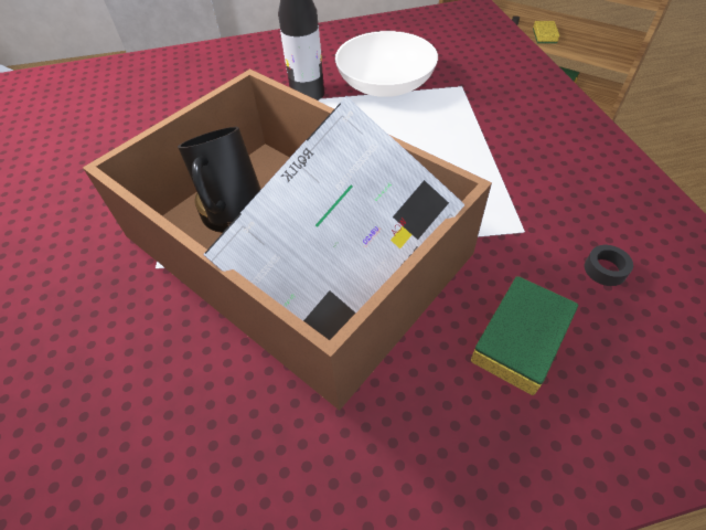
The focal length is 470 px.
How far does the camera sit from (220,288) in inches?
18.77

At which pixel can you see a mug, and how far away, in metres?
[221, 172], 0.520 metres

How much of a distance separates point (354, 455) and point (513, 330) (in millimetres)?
205

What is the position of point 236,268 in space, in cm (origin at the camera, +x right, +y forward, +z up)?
(-10.9, 43.9, -0.4)

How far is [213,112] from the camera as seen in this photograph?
0.629 m

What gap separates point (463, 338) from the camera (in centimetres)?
52.1

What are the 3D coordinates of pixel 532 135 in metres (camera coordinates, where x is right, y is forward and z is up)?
(0.281, 0.733, 0.203)

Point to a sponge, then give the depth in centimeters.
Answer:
(524, 335), 48.4 centimeters

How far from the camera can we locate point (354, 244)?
0.455 meters

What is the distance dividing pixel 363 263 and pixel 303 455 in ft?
0.635

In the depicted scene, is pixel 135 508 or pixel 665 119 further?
pixel 665 119

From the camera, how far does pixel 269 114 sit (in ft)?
2.216

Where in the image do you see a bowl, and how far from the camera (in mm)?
(386, 63), 862 mm

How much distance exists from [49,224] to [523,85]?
2.566 feet

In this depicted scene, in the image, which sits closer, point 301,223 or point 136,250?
point 301,223

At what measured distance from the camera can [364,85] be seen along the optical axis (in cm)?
75.8

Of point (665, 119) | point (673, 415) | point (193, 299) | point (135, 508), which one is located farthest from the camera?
point (665, 119)

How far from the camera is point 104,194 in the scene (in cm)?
55.4

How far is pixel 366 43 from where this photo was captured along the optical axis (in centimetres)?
85.4

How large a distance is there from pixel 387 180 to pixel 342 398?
21.9 centimetres
